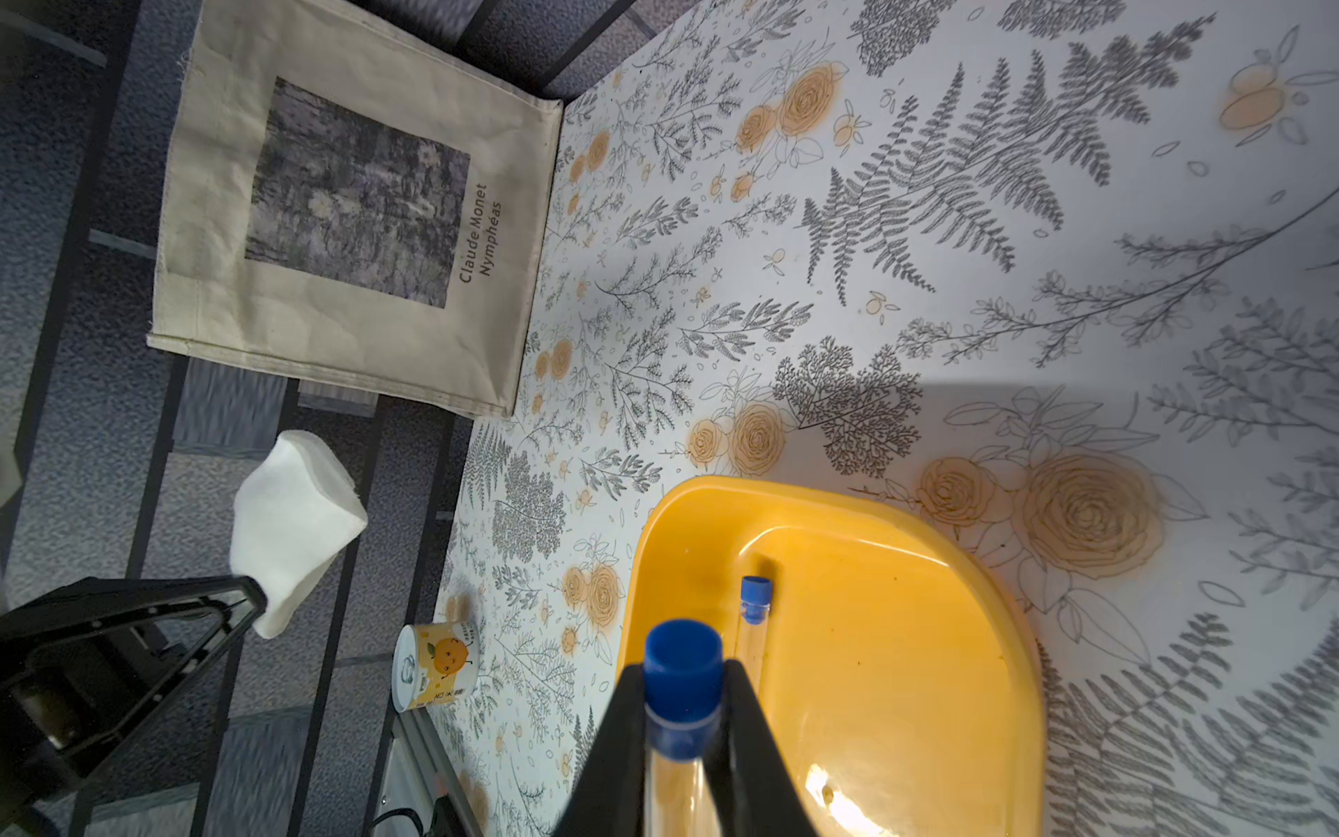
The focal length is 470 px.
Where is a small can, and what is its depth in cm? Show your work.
Pixel: (434, 667)
Edges: (392, 668), (478, 664)
Apparent size = sqrt((478 - 392)^2 + (668 - 664)^2) = 86 px
True size: about 8.6 cm
Depth = focal length * true size / apparent size = 470 * 8.6 / 86 = 47.0 cm
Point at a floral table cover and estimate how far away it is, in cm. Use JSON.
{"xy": [941, 248], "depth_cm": 21.3}
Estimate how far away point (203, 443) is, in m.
0.501
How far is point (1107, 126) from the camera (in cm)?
17.6
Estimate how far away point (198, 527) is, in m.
0.503
